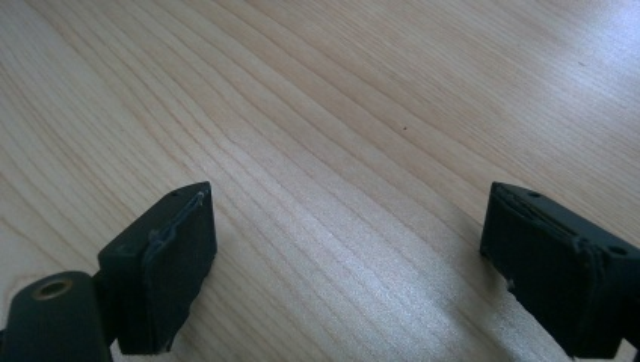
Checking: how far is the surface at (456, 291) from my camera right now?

9.5 centimeters

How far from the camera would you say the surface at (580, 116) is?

12.5 centimeters

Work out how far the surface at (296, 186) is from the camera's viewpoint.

11.2 centimeters

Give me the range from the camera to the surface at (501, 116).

12.6 centimeters

